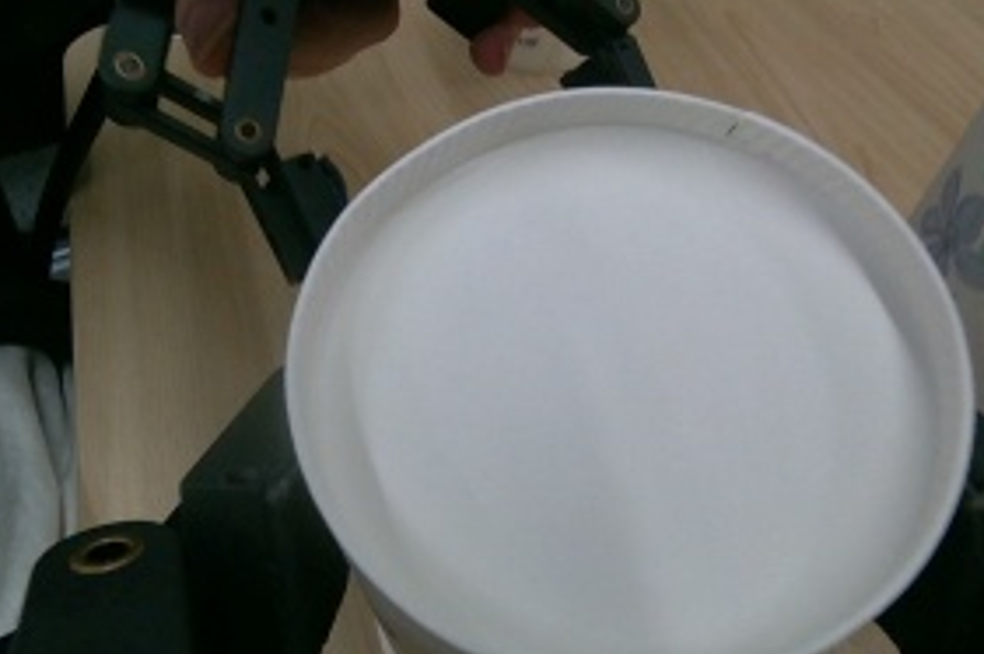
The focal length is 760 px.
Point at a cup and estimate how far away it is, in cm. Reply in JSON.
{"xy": [628, 379], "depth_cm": 7.4}
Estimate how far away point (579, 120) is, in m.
0.09
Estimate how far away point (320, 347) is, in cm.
7.5
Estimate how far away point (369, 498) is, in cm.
6.9
